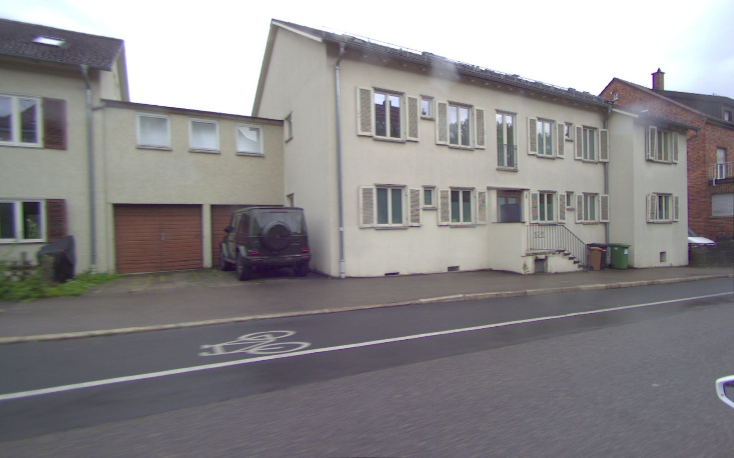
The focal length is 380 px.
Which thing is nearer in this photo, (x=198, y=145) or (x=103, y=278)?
(x=103, y=278)

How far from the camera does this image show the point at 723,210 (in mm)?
22256

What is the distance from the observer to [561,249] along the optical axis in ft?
45.3

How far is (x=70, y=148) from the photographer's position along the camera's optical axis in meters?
11.5

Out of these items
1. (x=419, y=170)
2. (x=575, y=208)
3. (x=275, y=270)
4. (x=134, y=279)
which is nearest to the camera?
(x=134, y=279)

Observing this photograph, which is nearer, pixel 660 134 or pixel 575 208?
pixel 575 208

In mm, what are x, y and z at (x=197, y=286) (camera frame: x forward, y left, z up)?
(8227, 3768, -1157)

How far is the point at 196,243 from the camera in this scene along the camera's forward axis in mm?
13505

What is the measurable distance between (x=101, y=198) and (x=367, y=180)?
27.7ft

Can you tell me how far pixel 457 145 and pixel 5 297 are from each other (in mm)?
12271

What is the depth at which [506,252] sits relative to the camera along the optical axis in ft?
43.0

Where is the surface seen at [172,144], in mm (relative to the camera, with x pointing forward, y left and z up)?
(12876, 6742, 2885)

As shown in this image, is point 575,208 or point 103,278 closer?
point 103,278

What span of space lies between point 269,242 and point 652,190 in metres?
17.2

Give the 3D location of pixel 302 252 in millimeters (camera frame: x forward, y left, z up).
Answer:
(10531, 1876, -556)

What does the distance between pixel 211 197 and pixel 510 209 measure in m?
10.6

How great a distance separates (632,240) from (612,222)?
3.52ft

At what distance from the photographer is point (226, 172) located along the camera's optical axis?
13.7 metres

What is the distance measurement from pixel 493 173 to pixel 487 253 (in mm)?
2845

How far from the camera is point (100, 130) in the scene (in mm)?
11878

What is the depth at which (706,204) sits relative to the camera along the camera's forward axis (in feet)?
74.9

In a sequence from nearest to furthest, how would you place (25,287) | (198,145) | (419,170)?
(25,287) < (419,170) < (198,145)

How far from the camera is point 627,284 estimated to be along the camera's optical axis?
11.1 metres
